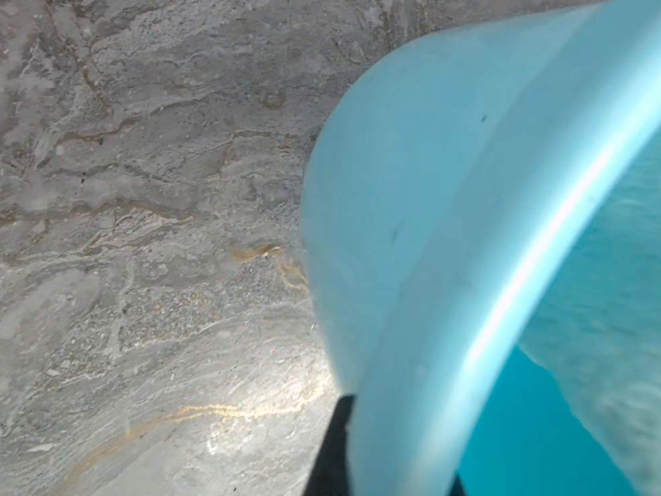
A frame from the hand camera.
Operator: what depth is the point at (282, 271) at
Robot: about 27.7 cm
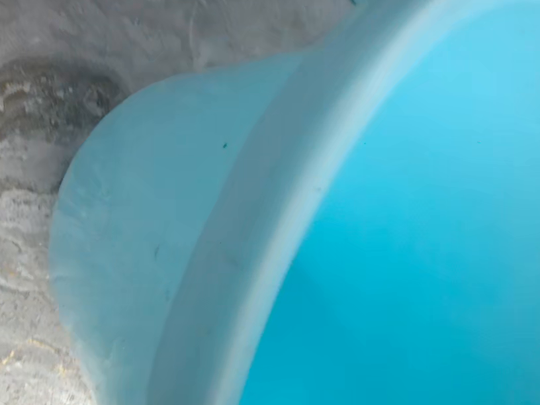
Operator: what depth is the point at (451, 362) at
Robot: about 18.7 cm
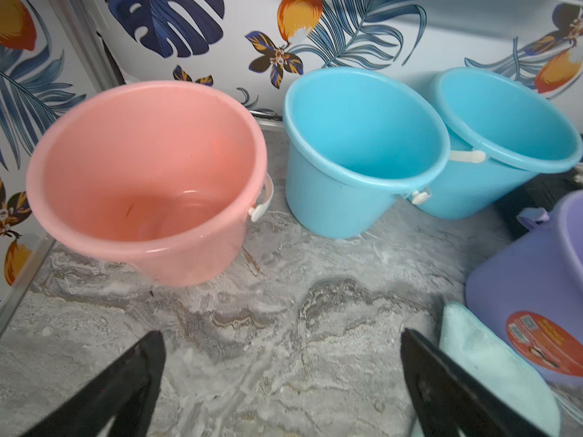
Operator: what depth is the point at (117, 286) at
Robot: about 31.2 cm
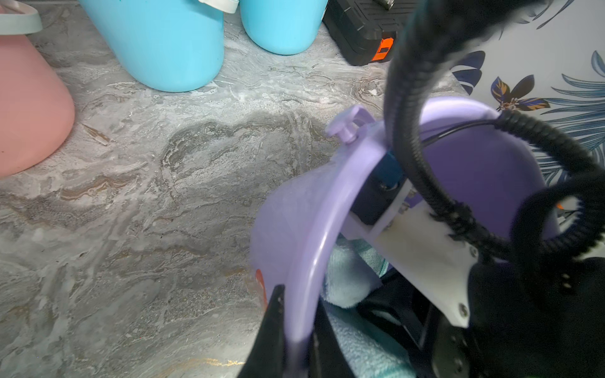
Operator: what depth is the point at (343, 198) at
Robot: about 7.3 cm
